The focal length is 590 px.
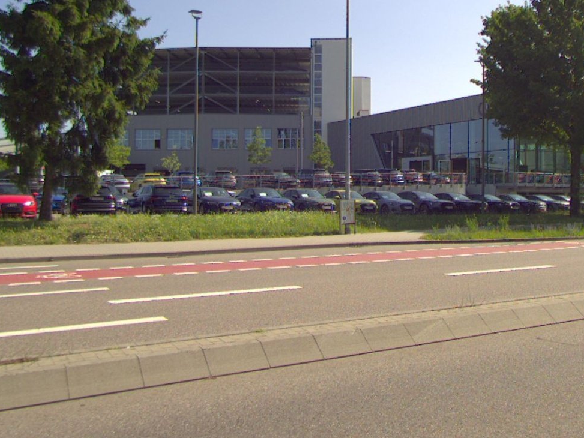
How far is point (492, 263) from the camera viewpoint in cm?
1194

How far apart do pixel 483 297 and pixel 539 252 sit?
25.3 ft

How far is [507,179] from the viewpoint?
5555 cm

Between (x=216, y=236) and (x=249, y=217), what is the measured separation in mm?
3246

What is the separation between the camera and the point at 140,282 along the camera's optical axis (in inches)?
378

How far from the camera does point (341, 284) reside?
911cm

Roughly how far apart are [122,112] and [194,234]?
15.2 ft

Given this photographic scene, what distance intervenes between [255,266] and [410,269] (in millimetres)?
3079

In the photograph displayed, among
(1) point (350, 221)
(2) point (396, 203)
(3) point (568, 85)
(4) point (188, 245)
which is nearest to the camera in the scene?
(4) point (188, 245)

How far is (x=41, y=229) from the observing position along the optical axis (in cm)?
1789

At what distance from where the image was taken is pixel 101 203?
23.9m

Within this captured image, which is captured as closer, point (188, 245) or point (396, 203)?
point (188, 245)

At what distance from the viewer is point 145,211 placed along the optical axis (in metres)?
22.6

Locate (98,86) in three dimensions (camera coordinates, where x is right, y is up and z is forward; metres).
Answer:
(-6.33, 4.19, 19.41)

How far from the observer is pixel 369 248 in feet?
53.4

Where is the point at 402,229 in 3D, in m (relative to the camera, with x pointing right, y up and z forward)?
(4.26, -0.37, 22.62)

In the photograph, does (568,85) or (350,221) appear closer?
(350,221)

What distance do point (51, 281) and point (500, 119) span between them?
2941 cm

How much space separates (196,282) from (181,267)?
2.69 metres

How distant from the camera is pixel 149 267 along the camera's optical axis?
39.4 ft

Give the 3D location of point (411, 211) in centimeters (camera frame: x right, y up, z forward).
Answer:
(591, 36, 2904)

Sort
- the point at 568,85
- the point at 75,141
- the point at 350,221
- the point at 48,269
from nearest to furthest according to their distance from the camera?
1. the point at 48,269
2. the point at 75,141
3. the point at 350,221
4. the point at 568,85

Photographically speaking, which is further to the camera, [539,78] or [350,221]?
[539,78]
